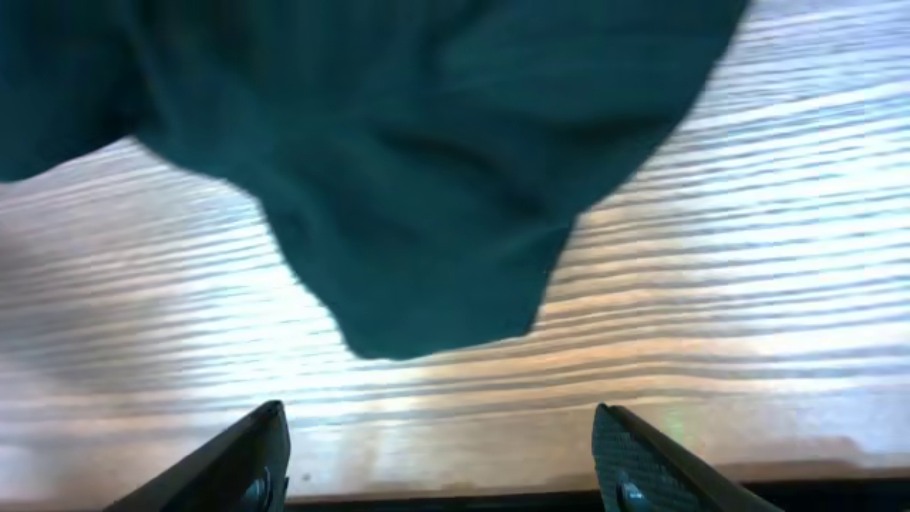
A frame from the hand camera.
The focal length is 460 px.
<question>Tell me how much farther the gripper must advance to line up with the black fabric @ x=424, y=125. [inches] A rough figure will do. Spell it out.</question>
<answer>Four inches</answer>
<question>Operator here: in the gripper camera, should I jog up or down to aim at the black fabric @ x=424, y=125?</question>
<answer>Up</answer>
